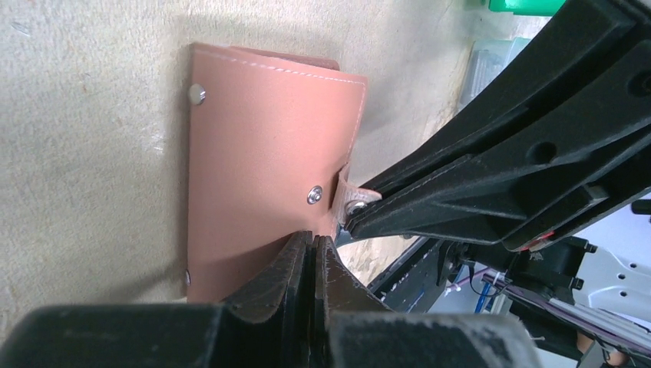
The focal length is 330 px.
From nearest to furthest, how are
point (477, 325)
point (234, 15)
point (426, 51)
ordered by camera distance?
point (477, 325)
point (234, 15)
point (426, 51)

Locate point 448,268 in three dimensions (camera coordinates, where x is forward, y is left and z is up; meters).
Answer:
(0.451, -0.163, -0.114)

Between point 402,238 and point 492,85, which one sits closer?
point 492,85

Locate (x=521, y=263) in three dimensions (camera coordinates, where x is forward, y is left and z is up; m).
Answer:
(0.432, -0.252, -0.102)

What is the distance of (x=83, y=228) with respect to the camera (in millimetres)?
102

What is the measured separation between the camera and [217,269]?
0.131 metres

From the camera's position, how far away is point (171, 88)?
108mm

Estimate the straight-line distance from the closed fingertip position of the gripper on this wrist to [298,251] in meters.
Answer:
0.034

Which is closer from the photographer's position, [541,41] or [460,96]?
[541,41]

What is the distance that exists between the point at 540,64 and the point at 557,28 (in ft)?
0.043

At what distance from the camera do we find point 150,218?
11.7 centimetres

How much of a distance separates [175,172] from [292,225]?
0.050 metres

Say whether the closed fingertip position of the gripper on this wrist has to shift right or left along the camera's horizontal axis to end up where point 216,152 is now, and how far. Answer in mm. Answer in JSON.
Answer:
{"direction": "left", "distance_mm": 32}

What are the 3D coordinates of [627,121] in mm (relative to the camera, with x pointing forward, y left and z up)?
(102, -93, 20)

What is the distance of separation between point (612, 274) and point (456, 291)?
244mm

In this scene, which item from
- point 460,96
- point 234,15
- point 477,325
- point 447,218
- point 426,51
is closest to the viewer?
point 477,325

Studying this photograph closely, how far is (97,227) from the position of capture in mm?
105

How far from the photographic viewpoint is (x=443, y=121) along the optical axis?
298mm

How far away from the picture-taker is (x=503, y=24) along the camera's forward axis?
33.9 cm

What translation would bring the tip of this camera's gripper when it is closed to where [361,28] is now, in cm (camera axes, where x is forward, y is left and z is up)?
(2.3, -2.4, 10.6)

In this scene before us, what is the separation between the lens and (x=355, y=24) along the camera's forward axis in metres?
0.167

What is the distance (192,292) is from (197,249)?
0.021 meters

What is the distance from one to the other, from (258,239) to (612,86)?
13.3 centimetres

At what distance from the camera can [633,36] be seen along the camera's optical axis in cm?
10.7

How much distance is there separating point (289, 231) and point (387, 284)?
8.65 inches

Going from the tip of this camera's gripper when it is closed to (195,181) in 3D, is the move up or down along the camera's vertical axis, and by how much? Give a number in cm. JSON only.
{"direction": "up", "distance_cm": 2.6}

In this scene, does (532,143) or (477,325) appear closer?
(477,325)
